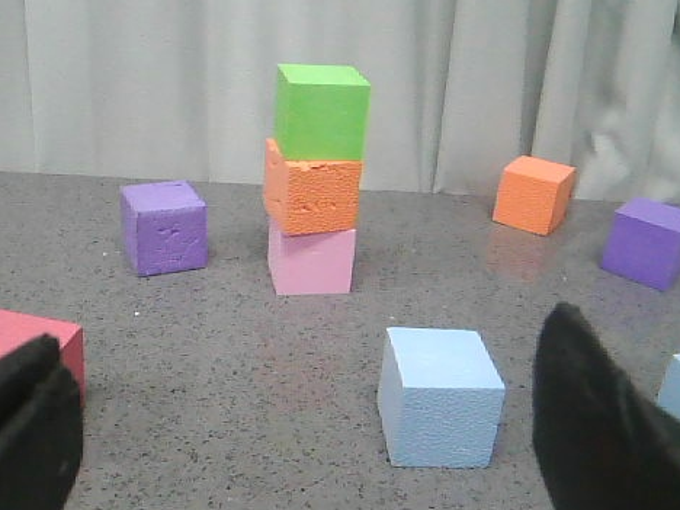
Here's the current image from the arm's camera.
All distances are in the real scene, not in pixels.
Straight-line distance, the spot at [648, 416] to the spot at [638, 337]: 55 centimeters.
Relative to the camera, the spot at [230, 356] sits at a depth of 51 centimeters.
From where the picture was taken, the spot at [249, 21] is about 73 centimeters away.
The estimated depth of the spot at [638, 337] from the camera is 59 centimeters.
